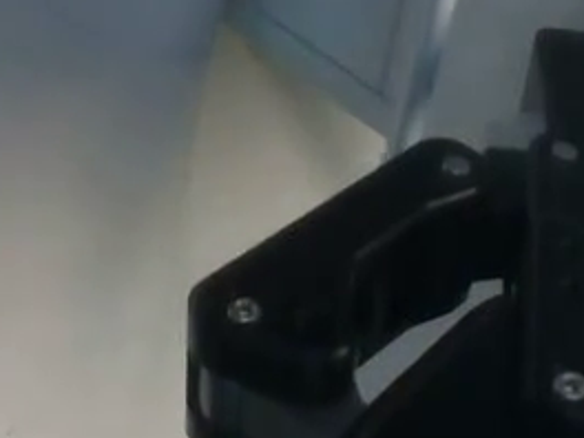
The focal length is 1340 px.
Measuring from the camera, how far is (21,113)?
0.548 meters

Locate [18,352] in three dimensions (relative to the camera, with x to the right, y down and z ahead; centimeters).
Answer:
(-12.6, 6.2, 63.2)

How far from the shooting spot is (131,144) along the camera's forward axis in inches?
23.72

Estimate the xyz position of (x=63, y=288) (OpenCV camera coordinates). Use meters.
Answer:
(-0.105, 0.032, 0.628)

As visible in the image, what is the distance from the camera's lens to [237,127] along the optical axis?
0.647 m

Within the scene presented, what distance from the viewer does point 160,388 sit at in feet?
2.406

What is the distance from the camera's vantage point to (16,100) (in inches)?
21.30

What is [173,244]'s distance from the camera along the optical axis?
2.188 feet

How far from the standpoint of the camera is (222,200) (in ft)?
2.211

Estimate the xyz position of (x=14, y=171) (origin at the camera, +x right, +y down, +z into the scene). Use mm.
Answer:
(-113, -19, 562)

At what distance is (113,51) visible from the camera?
1.842ft

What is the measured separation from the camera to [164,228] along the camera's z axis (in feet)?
2.146
